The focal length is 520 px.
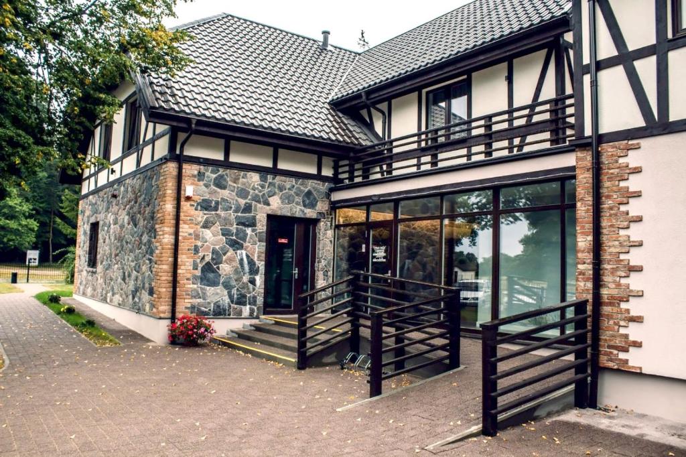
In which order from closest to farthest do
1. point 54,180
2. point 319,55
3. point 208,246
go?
point 208,246, point 319,55, point 54,180

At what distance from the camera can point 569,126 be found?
823cm

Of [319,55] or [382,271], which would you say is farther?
[319,55]

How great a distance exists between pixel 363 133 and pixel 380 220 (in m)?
2.57

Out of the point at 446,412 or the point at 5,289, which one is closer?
the point at 446,412

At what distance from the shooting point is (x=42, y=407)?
596cm

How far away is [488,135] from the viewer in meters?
9.39

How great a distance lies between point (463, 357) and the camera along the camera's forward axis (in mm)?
7914

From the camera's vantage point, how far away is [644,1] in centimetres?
600

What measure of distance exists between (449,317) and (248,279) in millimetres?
5298

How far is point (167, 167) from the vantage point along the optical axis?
34.4ft

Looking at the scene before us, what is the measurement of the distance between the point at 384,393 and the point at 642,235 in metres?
3.53

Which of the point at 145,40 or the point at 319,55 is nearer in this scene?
the point at 145,40

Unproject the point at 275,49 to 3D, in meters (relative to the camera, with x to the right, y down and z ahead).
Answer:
(-1.91, -5.07, 14.79)

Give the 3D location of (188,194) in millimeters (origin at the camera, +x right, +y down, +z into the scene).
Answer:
(-3100, -679, 10484)

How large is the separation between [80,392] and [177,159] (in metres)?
5.22

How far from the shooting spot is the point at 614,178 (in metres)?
6.03

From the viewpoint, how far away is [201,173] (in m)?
10.8

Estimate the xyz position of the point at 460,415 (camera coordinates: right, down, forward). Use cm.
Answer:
(126, 201, 560)

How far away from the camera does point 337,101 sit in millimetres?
13320

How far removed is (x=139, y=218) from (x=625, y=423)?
1003 cm

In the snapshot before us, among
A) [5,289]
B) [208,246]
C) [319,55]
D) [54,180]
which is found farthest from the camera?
[54,180]

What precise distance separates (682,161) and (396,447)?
4.18 m
